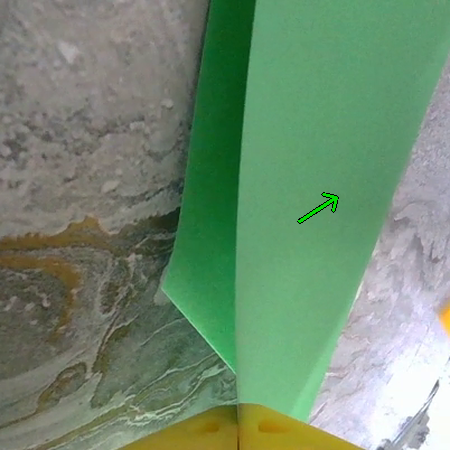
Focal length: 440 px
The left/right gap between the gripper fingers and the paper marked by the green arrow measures 0.027 meters right.
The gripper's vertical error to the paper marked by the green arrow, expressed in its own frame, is 0.037 meters up.
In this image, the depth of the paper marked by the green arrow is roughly 0.119 meters.
